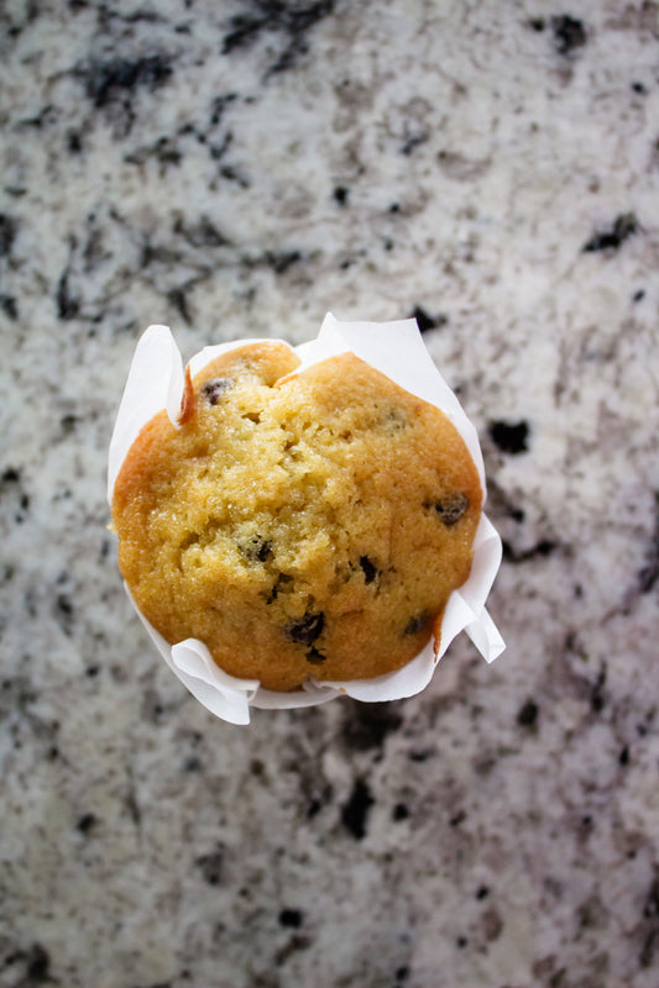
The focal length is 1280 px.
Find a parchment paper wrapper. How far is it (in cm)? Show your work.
Position in the image: (401, 369)
Opposite edges: (249, 340), (386, 699)
Size in pixels = √((386 - 249)² + (699 - 340)²) = 384 px
Real size ≈ 8.1 cm
Depth = focal length · real size / size in pixels = 1280 · 8.1 / 384 = 27.0 cm
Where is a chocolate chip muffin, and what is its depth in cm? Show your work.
Position in the image: (298, 519)
Opposite edges: (115, 499), (474, 534)
Size in pixels = √((474 - 115)² + (534 - 499)²) = 361 px
Real size ≈ 7.4 cm
Depth = focal length · real size / size in pixels = 1280 · 7.4 / 361 = 26.2 cm
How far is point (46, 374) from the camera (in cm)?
33.7
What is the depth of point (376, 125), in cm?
34.0
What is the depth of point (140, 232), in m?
0.340
